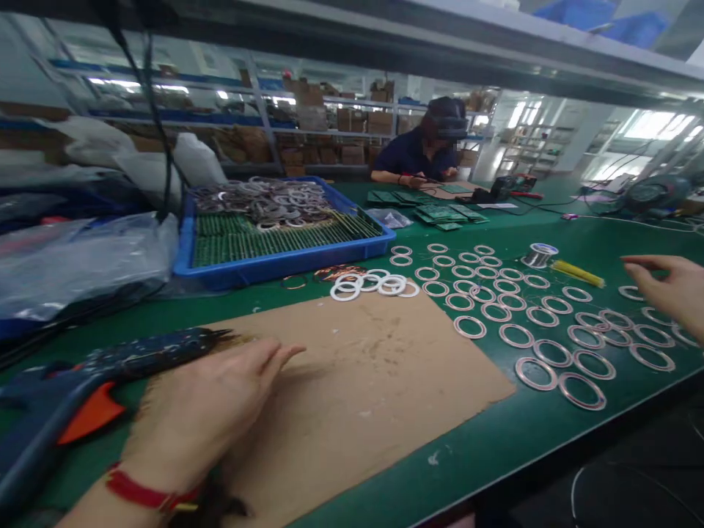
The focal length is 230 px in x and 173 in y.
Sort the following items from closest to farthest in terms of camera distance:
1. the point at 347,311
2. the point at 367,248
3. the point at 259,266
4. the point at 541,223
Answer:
the point at 347,311 < the point at 259,266 < the point at 367,248 < the point at 541,223

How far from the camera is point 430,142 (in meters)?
1.047

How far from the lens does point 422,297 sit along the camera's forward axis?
39.7 cm

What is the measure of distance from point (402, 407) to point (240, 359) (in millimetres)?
184

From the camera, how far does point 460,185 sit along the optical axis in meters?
1.070

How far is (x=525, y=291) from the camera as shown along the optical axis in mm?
389

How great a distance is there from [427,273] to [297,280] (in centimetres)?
25.9

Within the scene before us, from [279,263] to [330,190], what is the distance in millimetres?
437

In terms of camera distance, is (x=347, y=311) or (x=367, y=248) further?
(x=367, y=248)

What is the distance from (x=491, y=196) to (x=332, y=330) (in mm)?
950

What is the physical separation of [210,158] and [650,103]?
1.295 metres

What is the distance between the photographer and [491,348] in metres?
0.301

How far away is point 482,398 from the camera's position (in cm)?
24.4

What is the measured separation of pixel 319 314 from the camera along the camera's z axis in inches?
14.93

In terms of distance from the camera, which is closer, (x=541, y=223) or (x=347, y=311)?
(x=347, y=311)

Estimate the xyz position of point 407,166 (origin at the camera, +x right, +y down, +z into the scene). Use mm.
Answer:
(290, -670, 1141)

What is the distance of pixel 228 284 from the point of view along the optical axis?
450 mm

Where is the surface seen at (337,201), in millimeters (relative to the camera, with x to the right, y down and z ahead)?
(-37, -240, 685)

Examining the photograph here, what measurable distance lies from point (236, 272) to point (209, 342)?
5.78 inches

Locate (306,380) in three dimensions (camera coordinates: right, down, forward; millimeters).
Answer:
(-50, 184, 292)

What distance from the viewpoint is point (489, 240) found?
582 millimetres

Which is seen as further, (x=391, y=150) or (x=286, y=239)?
(x=391, y=150)

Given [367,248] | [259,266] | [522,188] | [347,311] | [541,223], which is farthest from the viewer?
[522,188]
